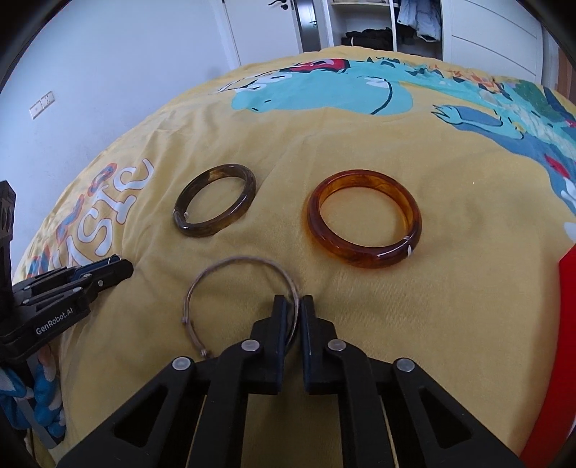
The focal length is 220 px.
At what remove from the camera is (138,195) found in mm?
201

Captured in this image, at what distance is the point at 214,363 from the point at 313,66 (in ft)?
2.119

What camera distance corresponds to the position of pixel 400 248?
0.112 m

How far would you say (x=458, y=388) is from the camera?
0.065m

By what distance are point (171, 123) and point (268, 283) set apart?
392mm

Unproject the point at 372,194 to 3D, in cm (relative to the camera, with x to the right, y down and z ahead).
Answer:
(5.4, -3.5, 14.3)

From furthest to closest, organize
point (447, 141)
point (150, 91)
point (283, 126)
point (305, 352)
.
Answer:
point (150, 91) > point (283, 126) > point (447, 141) > point (305, 352)

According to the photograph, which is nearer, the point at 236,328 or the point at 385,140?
the point at 236,328

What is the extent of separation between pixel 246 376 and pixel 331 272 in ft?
0.232

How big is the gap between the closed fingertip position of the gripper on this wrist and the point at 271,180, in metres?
0.094

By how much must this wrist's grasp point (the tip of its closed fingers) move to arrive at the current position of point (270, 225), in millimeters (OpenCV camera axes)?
(-16, -50, 13)

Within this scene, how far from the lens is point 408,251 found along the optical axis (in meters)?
0.113

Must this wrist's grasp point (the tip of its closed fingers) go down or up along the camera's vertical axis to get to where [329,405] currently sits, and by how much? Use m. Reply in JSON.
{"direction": "down", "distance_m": 0.034}

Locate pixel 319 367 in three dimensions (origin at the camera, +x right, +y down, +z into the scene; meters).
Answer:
(0.009, 0.043, 0.069)

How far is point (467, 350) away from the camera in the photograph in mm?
74

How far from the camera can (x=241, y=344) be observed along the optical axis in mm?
77

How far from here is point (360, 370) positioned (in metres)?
0.063

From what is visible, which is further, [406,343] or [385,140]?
[385,140]

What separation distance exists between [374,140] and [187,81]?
1959 mm

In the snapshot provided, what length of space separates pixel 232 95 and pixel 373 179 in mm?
378

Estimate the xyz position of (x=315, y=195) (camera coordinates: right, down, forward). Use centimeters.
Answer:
(1.5, -3.2, 13.9)

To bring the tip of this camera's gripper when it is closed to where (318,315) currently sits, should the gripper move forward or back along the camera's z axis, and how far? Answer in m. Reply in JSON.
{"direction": "back", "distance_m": 0.024}

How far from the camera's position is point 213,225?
148mm

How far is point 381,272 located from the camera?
0.366 ft

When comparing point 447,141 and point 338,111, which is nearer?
point 447,141

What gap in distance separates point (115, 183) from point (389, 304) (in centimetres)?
35.6

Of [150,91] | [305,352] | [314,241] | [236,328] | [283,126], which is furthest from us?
[150,91]
